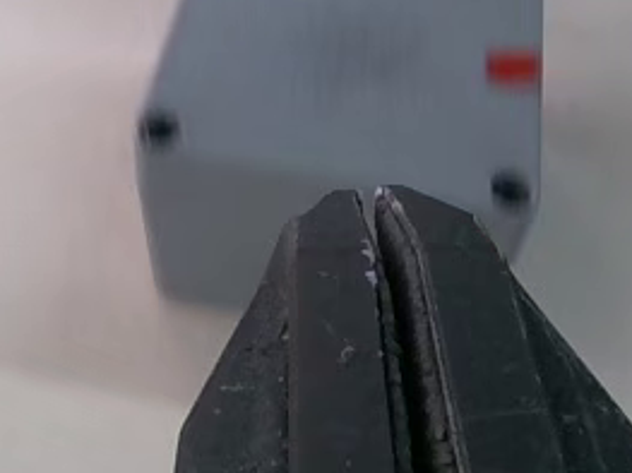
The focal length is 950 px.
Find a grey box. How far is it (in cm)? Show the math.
Pixel: (356, 39)
Endpoints: (154, 80), (536, 136)
Size in pixels = sqrt((536 - 154)^2 + (136 - 80)^2) = 386 px
Actual size: about 7.1 cm
Depth = focal length * actual size / size in pixels = 950 * 7.1 / 386 = 17.5 cm
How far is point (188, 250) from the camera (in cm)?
18.9
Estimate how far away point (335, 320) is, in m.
0.07
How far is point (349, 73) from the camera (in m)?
0.18
